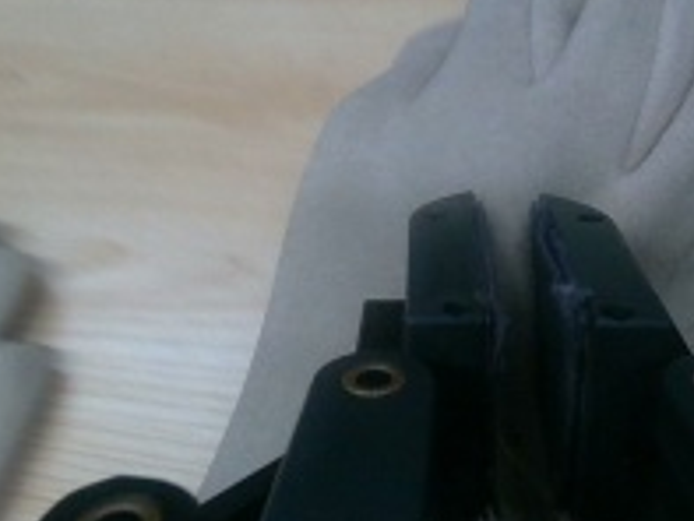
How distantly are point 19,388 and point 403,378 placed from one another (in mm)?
149

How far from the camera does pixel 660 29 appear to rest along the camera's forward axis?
114 mm

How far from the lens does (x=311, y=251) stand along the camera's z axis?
4.16 inches

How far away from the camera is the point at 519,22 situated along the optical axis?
0.390 feet

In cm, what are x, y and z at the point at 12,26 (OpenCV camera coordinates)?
(-11.9, -8.4, 28.4)

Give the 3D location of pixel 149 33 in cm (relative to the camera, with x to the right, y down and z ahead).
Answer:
(-6.7, -7.8, 26.8)

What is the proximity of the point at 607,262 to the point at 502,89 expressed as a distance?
39mm

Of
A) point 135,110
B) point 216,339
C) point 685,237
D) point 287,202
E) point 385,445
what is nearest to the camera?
point 385,445

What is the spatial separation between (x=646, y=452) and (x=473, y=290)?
22 mm

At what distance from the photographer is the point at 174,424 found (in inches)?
7.22

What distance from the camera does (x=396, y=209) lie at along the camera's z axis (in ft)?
0.34

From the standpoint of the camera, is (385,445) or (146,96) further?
(146,96)

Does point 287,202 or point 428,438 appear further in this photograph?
point 287,202

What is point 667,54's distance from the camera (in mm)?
111

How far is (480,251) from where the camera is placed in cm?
8.4

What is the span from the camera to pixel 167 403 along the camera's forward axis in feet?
0.61

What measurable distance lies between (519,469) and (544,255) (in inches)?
0.95

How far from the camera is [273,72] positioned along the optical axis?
0.25 metres

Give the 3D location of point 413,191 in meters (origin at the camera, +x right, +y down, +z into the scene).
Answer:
(0.009, -0.009, 0.103)

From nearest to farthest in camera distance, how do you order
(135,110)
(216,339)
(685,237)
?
(685,237), (216,339), (135,110)

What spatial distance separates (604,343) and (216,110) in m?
0.19

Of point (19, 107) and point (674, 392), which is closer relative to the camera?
point (674, 392)

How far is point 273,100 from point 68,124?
65 millimetres
